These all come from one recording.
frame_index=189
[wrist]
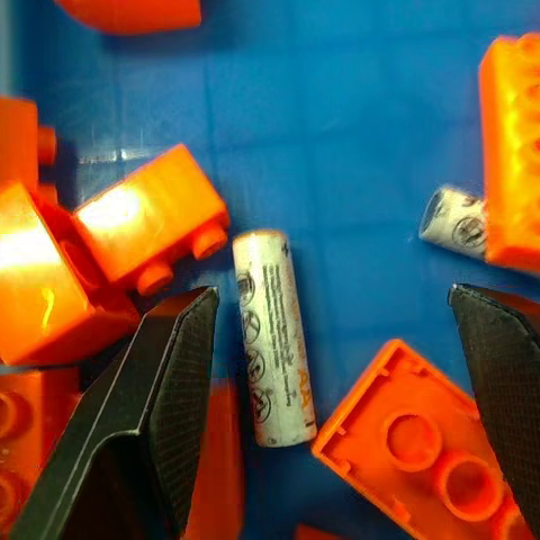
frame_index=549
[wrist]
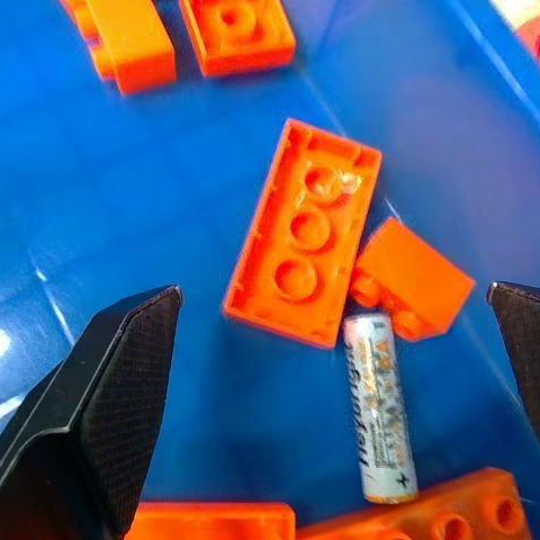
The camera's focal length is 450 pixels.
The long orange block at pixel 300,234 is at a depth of 125mm.
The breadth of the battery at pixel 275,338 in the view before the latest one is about 14mm.
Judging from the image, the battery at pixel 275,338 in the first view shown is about 50mm long.
